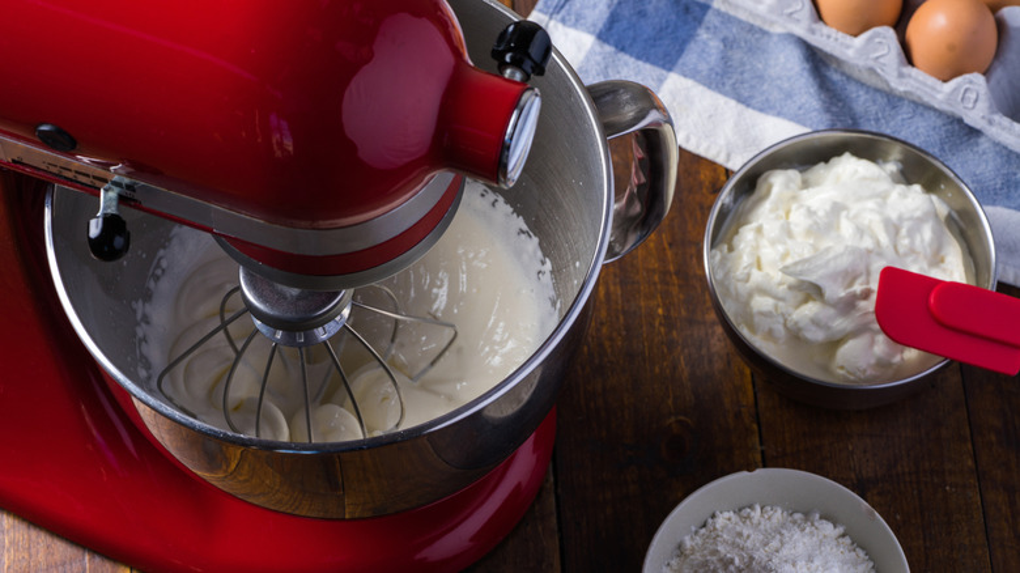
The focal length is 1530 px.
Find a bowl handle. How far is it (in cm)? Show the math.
Position in the image: (644, 162)
Opposite edges: (632, 81), (642, 241)
Apparent size = √((642 − 632)² + (241 − 81)²) = 160 px
Physical size ≈ 6.1 cm
Depth = focal length × physical size / apparent size = 1530 × 6.1 / 160 = 58.3 cm
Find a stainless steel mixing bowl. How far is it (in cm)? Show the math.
Position in the image: (913, 174)
Opposite edges: (782, 391), (897, 140)
Apparent size = √((897 − 782)² + (391 − 140)²) = 276 px
Physical size ≈ 12.7 cm
Depth = focal length × physical size / apparent size = 1530 × 12.7 / 276 = 70.4 cm
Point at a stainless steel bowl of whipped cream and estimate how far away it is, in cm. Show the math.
Position in the image: (837, 258)
Opposite edges: (753, 370), (918, 148)
Apparent size = √((918 − 753)² + (370 − 148)²) = 277 px
Physical size ≈ 12.3 cm
Depth = focal length × physical size / apparent size = 1530 × 12.3 / 277 = 67.9 cm
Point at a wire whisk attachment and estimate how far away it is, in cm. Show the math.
Position in the image: (302, 361)
Opposite edges: (158, 374), (449, 351)
Apparent size = √((449 − 158)² + (374 − 351)²) = 292 px
Physical size ≈ 12.0 cm
Depth = focal length × physical size / apparent size = 1530 × 12.0 / 292 = 62.9 cm
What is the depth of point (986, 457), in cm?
69.1
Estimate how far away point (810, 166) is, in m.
0.72
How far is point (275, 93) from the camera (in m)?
0.45
